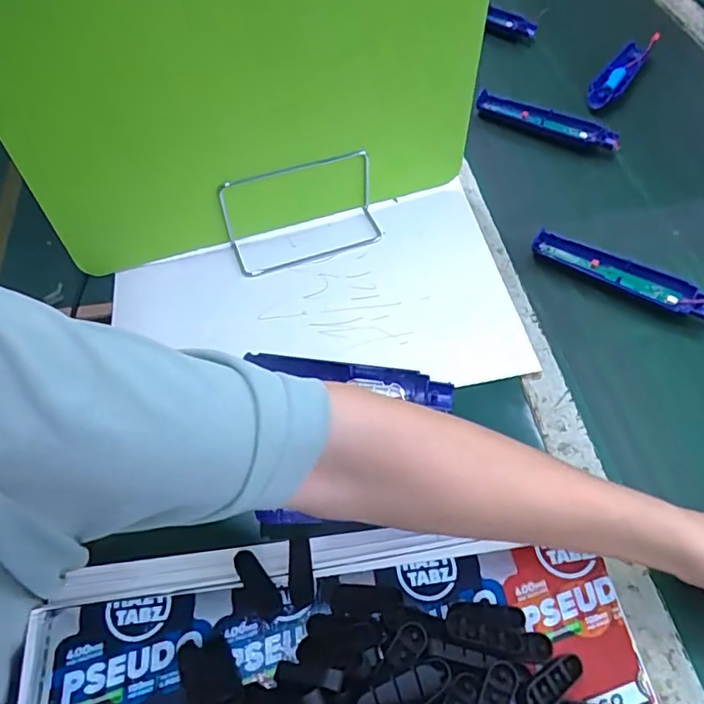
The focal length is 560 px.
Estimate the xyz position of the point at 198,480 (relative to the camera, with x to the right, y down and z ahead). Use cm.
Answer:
(-6.9, 5.8, 25.5)

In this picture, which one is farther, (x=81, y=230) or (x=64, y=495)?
(x=81, y=230)

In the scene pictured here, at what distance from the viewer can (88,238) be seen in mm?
644

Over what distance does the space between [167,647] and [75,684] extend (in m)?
0.055

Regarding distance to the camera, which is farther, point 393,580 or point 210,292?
point 210,292

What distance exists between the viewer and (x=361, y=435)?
28.3 cm

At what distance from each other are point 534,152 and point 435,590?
1.753 ft

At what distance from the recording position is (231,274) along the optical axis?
0.557 metres

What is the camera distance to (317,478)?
0.288 m

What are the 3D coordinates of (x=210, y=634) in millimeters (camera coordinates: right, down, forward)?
(-91, 182, 360)

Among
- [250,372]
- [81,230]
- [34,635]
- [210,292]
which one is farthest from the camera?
[81,230]

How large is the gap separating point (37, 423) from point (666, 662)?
391mm

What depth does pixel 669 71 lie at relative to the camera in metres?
0.760

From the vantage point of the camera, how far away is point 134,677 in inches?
13.67

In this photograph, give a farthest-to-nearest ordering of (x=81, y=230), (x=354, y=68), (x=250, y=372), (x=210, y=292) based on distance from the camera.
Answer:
(x=81, y=230), (x=210, y=292), (x=354, y=68), (x=250, y=372)

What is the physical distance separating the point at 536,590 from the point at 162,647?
0.244 m

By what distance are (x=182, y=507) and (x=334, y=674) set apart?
0.129 metres

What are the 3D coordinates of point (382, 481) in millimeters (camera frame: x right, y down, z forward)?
(16, 67, 290)

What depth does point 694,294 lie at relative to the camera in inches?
20.13

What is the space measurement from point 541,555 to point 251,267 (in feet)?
1.212

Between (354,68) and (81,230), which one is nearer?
(354,68)

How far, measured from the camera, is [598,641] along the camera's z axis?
13.82 inches

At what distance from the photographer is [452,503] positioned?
0.296 metres
